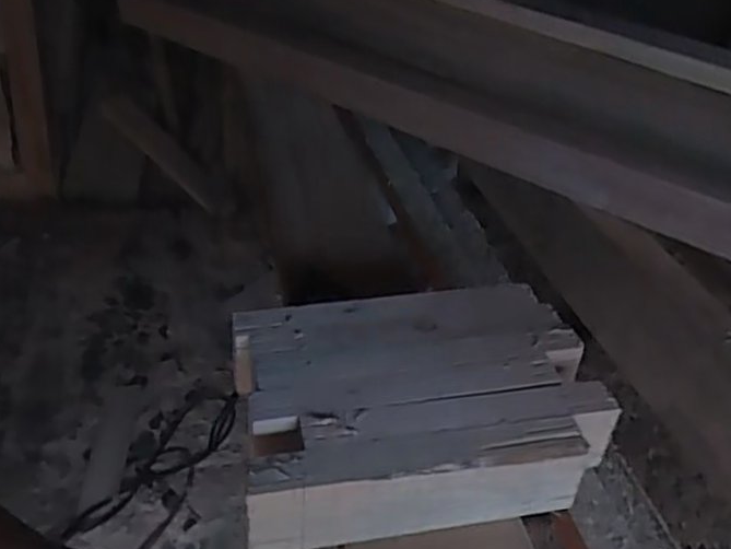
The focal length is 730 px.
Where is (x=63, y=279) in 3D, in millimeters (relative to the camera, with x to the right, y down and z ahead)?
(-717, 11, 1727)

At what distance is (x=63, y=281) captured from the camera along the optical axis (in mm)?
1723

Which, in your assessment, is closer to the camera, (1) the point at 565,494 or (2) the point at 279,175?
(1) the point at 565,494

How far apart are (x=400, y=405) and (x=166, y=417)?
39.33 inches

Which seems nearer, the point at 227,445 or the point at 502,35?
the point at 502,35

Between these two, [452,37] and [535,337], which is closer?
[535,337]

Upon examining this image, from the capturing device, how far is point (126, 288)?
1721 mm

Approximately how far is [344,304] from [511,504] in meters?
0.21

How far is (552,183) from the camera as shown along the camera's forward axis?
0.96 metres

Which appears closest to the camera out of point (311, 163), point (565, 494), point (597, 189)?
point (565, 494)

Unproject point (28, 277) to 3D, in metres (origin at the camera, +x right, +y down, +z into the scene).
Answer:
(-0.798, 0.005, 1.721)

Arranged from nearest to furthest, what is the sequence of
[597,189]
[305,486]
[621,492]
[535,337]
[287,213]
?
[305,486]
[535,337]
[621,492]
[597,189]
[287,213]

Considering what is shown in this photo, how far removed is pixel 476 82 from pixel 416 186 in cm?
17.1

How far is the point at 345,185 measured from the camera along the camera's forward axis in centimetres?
130.0

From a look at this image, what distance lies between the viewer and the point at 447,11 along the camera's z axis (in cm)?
101.0

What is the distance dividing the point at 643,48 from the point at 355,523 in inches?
28.09

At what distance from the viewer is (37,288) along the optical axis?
1706mm

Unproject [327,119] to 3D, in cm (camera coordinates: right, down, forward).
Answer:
(-6.1, -24.7, 115.5)

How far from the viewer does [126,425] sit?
1.45 meters

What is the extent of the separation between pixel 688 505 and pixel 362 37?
879mm

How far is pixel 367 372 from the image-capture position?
1.917 ft

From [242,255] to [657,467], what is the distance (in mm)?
972

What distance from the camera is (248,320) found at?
2.056ft
